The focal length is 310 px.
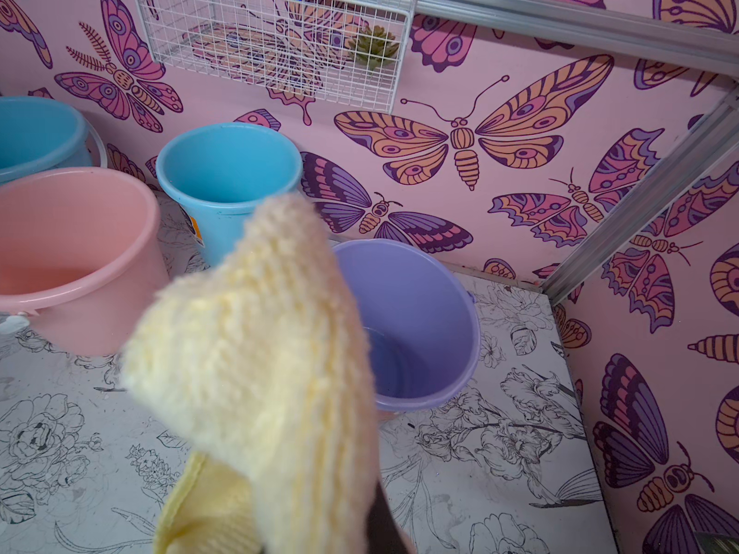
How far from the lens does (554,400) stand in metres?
0.54

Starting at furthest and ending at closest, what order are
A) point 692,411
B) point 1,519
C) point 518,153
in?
point 518,153
point 692,411
point 1,519

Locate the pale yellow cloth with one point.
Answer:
[262,346]

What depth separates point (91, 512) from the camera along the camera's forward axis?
12.79 inches

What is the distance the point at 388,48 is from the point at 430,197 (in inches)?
10.36

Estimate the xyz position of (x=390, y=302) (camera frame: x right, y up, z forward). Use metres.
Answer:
(0.029, -0.036, 0.482)

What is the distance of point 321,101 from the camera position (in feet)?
1.64

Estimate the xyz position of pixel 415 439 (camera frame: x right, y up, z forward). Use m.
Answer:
(0.062, -0.216, 0.458)

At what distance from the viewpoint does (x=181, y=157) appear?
46.6 cm

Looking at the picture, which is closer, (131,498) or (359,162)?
(131,498)

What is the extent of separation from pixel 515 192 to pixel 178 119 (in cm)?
62.6

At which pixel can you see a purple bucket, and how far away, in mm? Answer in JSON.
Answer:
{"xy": [414, 312], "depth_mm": 470}

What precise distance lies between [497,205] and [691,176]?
239mm

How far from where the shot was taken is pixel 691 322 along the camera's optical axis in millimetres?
456

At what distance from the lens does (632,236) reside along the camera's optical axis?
569 mm

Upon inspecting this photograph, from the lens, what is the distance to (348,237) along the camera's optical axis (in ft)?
2.27

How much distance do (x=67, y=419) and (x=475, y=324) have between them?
0.53 metres

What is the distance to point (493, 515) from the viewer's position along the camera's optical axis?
42.6cm

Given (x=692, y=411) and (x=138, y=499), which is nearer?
(x=138, y=499)
